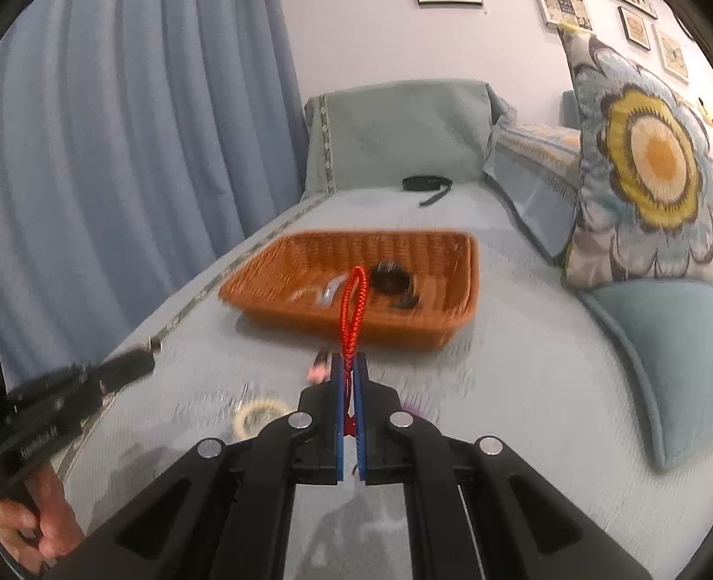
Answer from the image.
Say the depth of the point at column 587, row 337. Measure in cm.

approx. 26.2 centimeters

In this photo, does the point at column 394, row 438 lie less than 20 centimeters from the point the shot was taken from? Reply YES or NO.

YES

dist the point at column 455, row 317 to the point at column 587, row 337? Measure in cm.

approx. 20.4 centimeters

